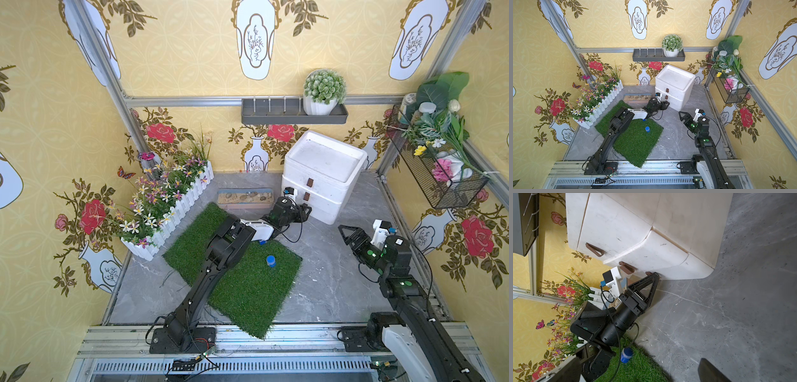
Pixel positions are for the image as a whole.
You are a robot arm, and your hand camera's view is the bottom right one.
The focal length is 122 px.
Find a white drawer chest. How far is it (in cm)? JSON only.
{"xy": [648, 222], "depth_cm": 15.2}
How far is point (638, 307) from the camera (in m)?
0.30
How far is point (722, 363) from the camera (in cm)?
19.0
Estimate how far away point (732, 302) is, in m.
0.20
